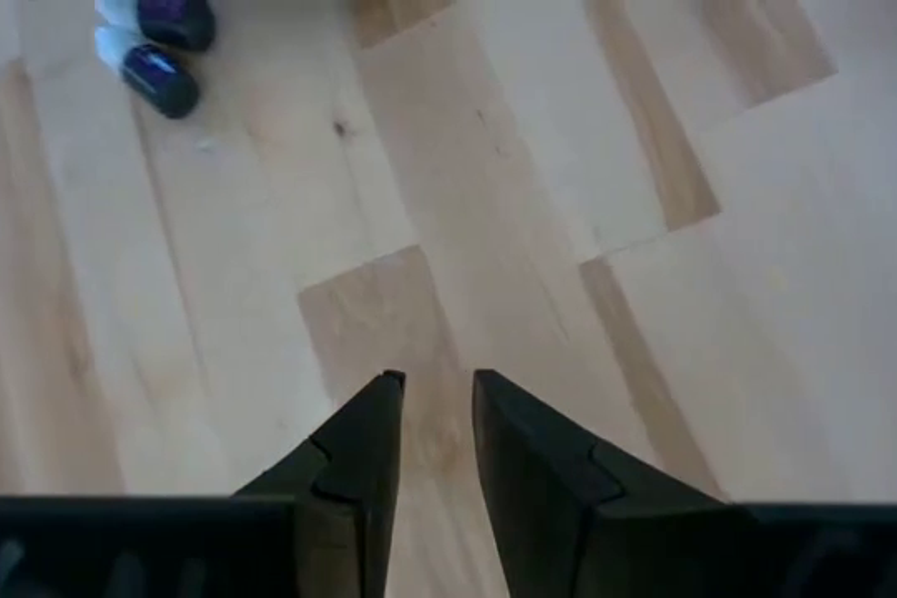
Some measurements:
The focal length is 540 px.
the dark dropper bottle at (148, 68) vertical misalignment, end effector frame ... 6.9cm up
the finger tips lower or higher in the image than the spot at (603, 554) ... higher
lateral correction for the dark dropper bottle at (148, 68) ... left
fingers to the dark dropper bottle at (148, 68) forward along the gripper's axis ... 11.5cm
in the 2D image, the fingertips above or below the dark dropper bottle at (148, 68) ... below
